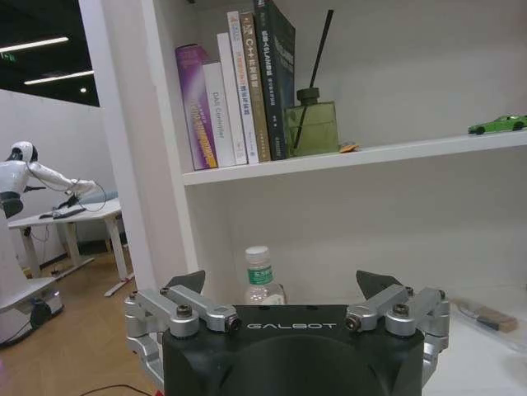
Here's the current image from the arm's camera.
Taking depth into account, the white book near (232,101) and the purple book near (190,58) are 3.9 inches apart.
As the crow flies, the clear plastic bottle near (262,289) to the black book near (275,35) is 16.4 inches.
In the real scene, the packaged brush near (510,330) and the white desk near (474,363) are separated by 4.6 inches, point to point.
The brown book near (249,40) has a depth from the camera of 20.0 inches.
